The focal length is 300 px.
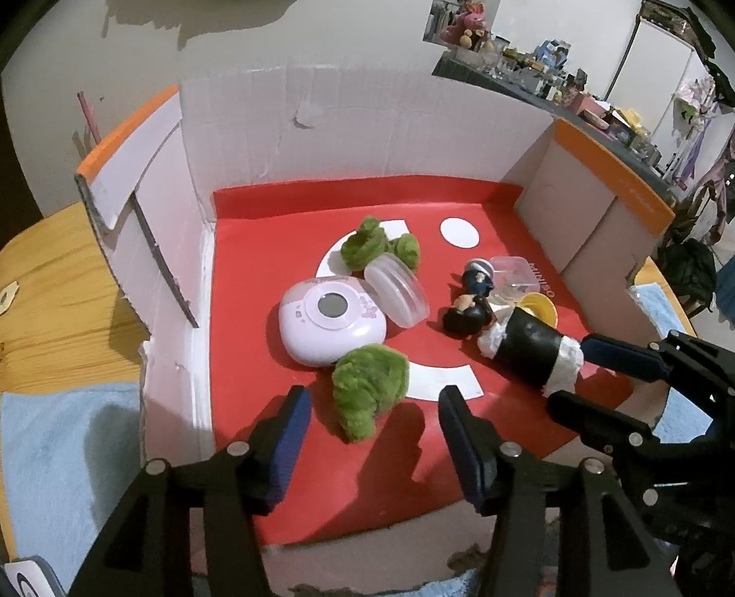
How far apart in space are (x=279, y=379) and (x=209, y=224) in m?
0.125

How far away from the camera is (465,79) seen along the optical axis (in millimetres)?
825

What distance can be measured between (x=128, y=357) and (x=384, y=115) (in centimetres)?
22.0

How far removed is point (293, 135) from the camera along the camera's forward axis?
16.1 centimetres

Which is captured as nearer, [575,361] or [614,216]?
[575,361]

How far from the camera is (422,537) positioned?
0.285ft

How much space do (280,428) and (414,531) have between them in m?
0.070

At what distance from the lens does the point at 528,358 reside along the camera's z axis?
0.139 metres

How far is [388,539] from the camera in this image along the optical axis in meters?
0.089

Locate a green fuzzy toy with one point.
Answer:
[369,388]

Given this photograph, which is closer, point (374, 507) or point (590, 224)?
point (374, 507)

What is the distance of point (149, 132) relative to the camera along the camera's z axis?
8.2cm

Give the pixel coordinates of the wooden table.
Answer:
(44, 296)

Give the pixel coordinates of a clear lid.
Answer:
[398,296]

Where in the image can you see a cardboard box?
[364,126]

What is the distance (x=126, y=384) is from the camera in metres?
0.118

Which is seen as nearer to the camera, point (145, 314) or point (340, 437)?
point (145, 314)

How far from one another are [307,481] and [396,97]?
0.218 metres

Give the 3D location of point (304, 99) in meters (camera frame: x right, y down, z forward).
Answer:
(-0.038, -0.119, 0.146)

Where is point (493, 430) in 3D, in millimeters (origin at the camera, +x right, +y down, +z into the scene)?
(41, 42, 82)

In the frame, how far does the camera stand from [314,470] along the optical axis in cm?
11.0
